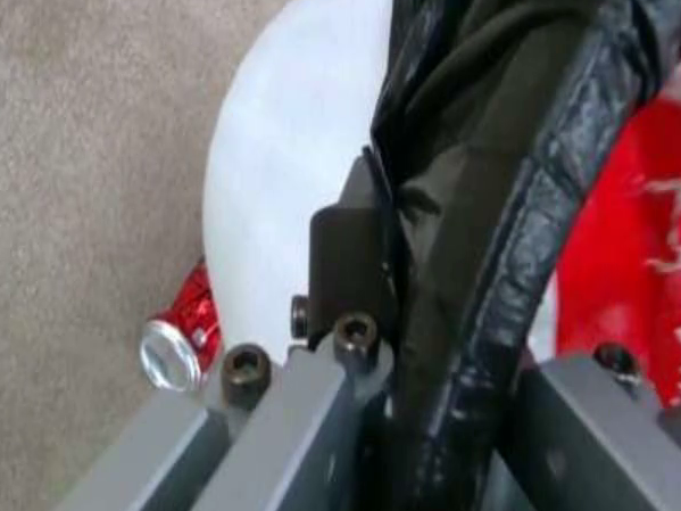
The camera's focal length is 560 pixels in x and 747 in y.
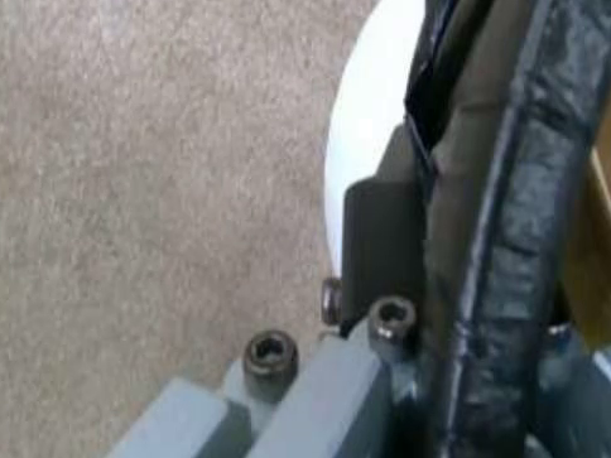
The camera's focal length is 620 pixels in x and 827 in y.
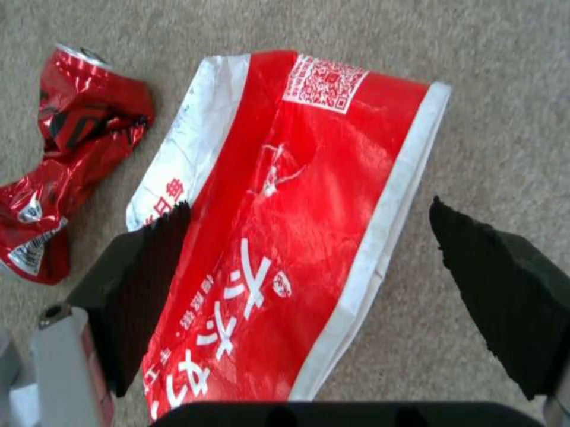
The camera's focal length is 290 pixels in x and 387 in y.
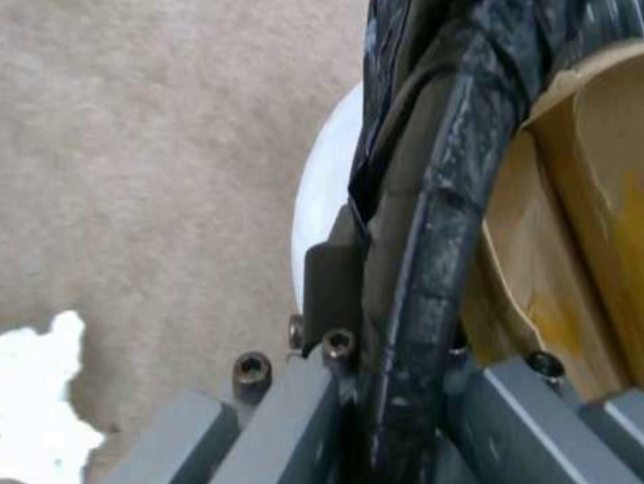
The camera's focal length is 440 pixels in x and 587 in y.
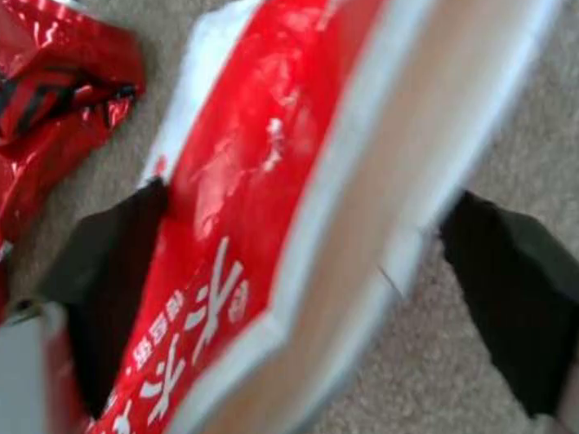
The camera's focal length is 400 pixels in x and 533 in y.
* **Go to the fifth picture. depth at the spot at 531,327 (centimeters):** 9.2
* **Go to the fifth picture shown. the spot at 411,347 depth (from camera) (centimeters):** 14.5
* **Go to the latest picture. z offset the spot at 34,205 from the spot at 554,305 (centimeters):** 7.9
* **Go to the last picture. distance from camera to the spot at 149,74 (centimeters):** 18.5
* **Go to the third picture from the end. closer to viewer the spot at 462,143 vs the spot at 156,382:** spot at 156,382
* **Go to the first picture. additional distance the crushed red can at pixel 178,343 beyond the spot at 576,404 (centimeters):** 34.8
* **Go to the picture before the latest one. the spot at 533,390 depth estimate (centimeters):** 8.4
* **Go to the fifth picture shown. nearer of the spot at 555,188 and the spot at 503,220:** spot at 503,220
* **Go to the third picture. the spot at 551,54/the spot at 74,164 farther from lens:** spot at 74,164
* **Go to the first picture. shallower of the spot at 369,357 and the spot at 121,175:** spot at 369,357
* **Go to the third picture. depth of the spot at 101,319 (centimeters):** 7.1
